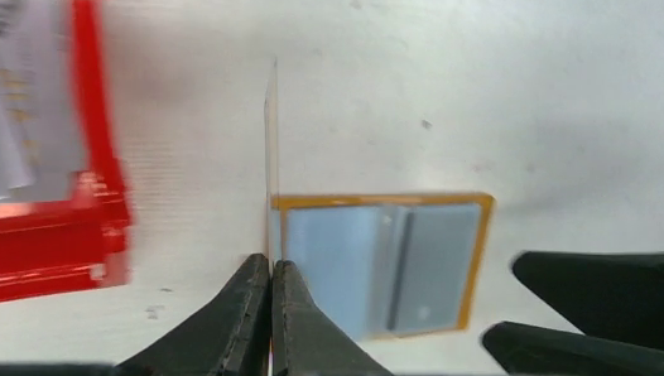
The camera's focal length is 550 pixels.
Tell me if the spot at pixel 486,194 is farther away than the spot at pixel 83,97. Format: JSON -> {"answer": true}
Distance of the spot at pixel 433,213 from the lens in centimetres? Format: JSON -> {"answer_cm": 36.8}
Distance of the spot at pixel 405,206 from the lens in centimetres? Format: JSON -> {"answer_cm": 35.8}
How far is the spot at pixel 347,323 from where the picture was taken in centimetres? Format: JSON -> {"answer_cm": 36.9}
What depth does the camera see the spot at pixel 289,218 at in centimetres? Format: JSON -> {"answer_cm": 33.0}
How far are the spot at pixel 83,97 and the spot at pixel 347,323 from each other in centimetres? Format: JSON -> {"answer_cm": 22.5}
Depth of the spot at pixel 600,23 from the viewer in centimetres? Format: JSON -> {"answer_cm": 37.6}
